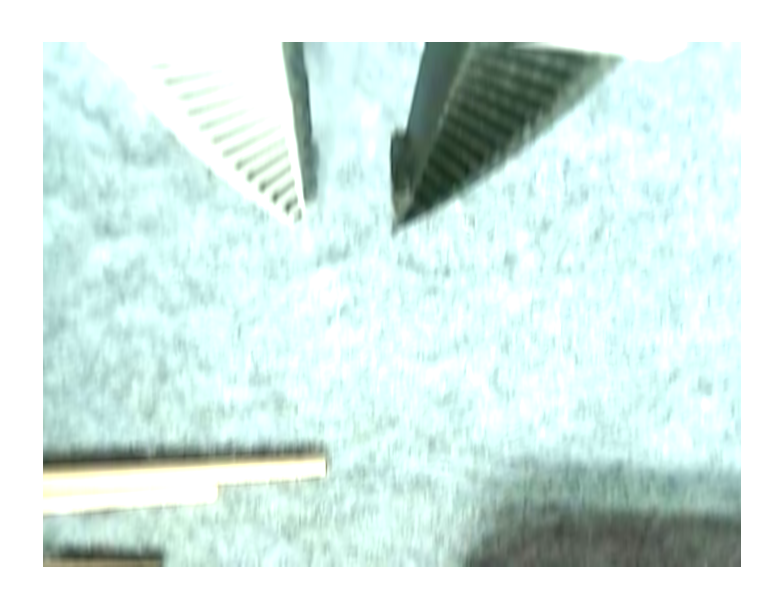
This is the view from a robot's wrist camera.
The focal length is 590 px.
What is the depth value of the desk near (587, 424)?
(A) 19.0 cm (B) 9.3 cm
A
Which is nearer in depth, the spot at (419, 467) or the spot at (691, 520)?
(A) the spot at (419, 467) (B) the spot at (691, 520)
A
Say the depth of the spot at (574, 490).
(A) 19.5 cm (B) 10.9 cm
A
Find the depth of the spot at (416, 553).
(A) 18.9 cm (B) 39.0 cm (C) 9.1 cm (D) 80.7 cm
A
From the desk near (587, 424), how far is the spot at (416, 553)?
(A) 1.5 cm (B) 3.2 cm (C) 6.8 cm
C
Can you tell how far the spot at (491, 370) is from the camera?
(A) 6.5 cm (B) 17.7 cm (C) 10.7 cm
B
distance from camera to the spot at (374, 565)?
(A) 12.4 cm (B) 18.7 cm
B
